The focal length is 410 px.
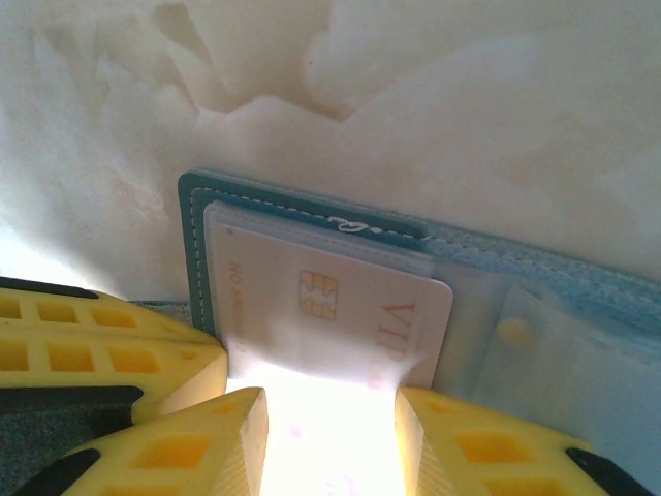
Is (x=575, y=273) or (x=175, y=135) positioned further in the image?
(x=175, y=135)

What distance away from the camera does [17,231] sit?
145mm

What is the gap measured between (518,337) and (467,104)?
0.04 m

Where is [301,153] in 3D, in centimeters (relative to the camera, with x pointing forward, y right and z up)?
(8.2, -0.6, 2.0)

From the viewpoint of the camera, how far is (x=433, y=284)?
0.08 metres

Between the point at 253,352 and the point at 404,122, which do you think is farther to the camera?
the point at 253,352

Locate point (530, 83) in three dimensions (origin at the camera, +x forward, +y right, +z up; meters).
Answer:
(0.060, 0.030, 0.025)

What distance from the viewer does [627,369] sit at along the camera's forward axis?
69 mm

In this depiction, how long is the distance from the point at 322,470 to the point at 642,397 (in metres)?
0.08

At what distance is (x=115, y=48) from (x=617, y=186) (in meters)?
0.10

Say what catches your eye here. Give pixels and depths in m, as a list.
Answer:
- snap stud (513, 331): 0.075 m
- pale credit card (320, 300): 0.089 m

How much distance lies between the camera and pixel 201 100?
8.7 cm

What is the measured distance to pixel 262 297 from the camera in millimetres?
96

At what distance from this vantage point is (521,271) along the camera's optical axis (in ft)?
0.23

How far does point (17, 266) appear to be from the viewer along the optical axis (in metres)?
0.16

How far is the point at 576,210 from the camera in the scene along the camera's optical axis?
0.213ft

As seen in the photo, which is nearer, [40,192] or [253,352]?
[253,352]

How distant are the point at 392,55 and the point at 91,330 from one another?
3.29 inches
